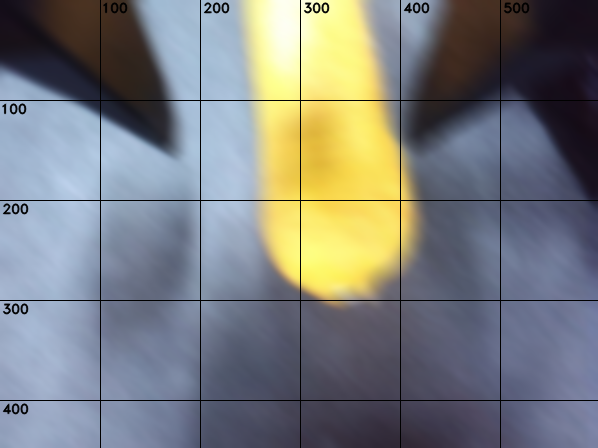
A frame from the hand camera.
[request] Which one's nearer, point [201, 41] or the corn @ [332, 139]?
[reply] corn @ [332, 139]
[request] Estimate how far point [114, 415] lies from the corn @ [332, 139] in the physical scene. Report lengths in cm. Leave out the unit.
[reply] 12.8
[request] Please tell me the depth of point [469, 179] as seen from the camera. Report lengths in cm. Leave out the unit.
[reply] 14.6
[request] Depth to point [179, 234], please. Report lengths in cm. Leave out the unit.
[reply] 16.2
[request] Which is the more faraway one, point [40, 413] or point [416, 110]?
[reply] point [40, 413]
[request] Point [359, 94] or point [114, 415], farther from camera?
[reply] point [114, 415]
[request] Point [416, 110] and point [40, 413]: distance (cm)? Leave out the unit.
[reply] 17.5
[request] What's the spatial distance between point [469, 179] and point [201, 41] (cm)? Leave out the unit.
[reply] 11.7
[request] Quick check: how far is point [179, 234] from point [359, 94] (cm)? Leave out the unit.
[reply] 8.6
